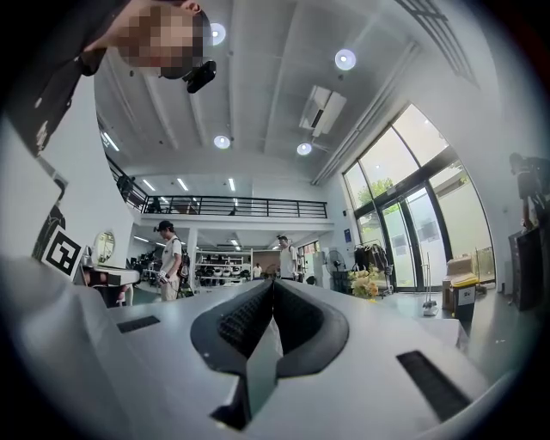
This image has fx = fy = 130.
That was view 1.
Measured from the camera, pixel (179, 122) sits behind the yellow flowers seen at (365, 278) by 321cm.
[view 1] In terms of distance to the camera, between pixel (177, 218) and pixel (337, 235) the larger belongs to pixel (337, 235).
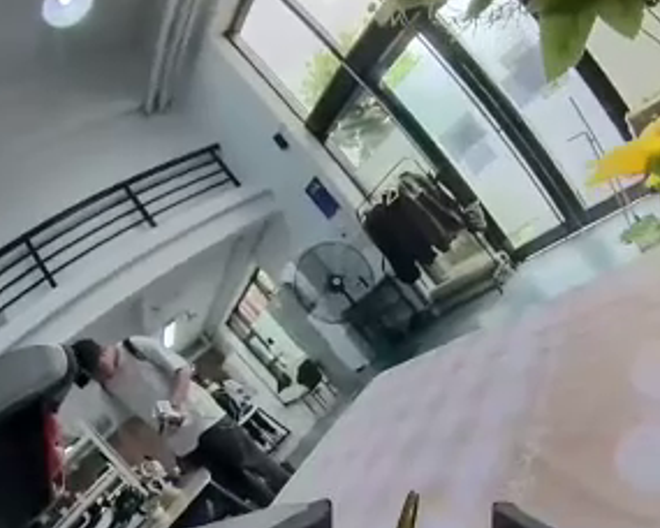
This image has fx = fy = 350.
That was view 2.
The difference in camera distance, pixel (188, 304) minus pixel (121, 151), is 150cm.
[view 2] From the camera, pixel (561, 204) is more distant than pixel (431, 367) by 213cm.
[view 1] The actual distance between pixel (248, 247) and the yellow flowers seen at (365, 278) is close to 767cm.
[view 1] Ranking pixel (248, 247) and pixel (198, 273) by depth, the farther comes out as pixel (248, 247).
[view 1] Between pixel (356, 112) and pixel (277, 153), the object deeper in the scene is pixel (277, 153).
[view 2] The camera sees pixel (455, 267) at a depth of 370cm.
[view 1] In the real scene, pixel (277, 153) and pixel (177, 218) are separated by 484cm, point to point.
